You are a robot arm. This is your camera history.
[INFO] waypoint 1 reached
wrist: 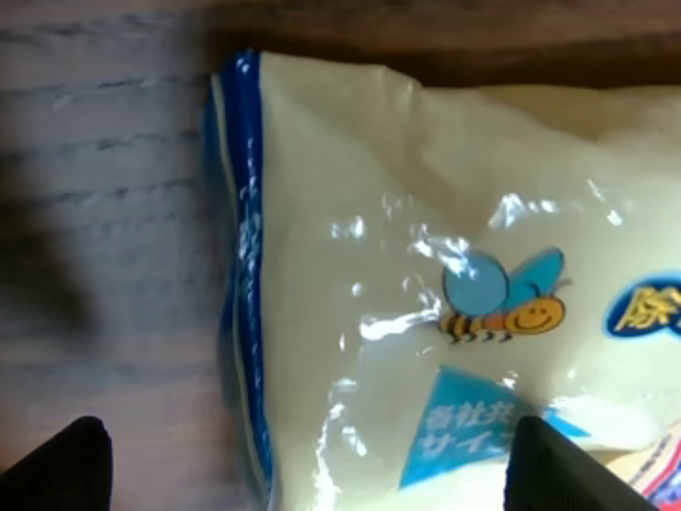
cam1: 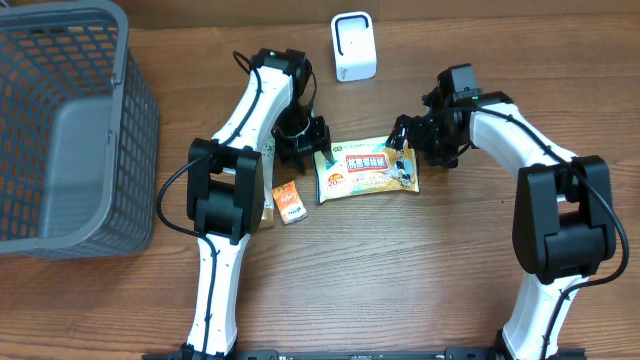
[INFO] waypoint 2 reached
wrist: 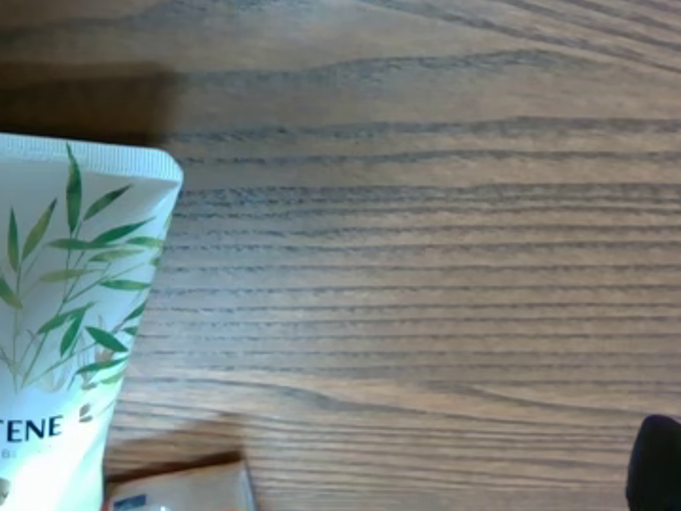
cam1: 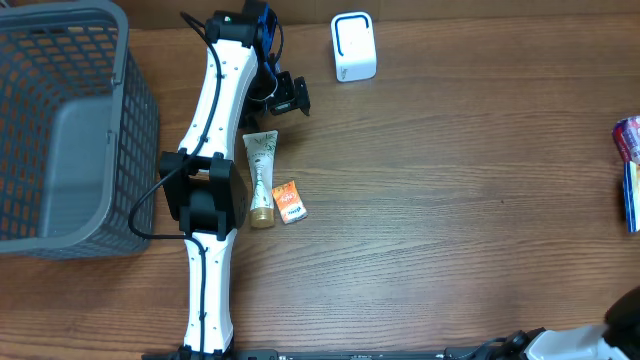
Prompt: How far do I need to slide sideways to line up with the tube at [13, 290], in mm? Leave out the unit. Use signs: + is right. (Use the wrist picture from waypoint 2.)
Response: -65

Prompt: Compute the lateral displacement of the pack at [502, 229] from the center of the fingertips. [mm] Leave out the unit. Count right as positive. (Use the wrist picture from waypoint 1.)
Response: +25

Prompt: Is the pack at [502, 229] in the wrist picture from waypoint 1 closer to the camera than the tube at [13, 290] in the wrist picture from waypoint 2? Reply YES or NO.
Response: YES

